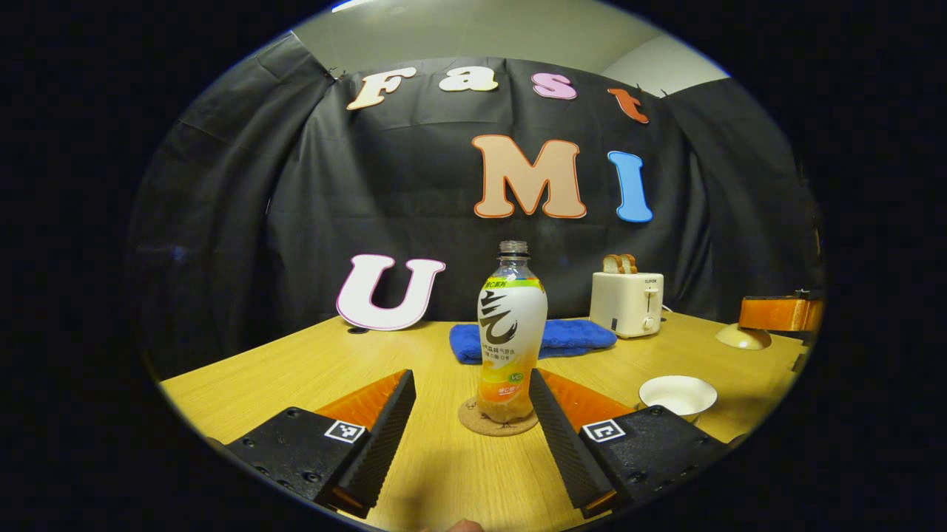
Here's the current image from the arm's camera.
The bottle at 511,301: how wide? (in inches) Roughly 2.1 in
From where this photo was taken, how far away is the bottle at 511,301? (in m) Roughly 0.181 m
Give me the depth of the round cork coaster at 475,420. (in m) Roughly 0.195 m
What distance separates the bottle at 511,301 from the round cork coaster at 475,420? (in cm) Roughly 14.7 cm
